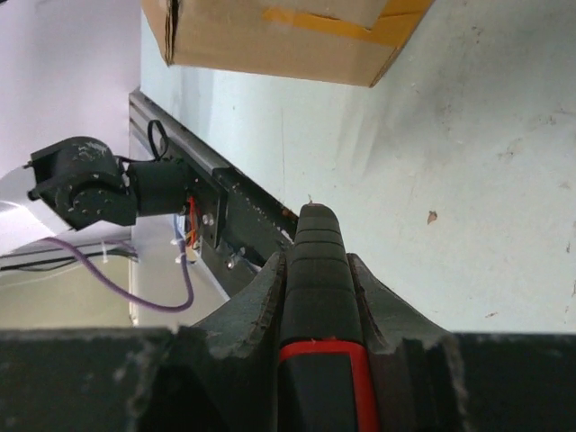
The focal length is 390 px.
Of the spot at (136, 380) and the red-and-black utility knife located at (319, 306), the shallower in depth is the spot at (136, 380).
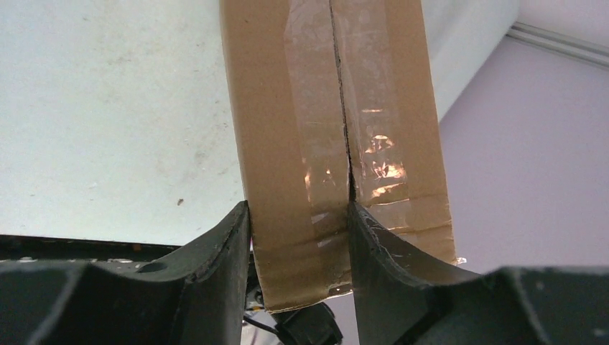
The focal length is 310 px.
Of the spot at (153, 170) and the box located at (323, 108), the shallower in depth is the box located at (323, 108).
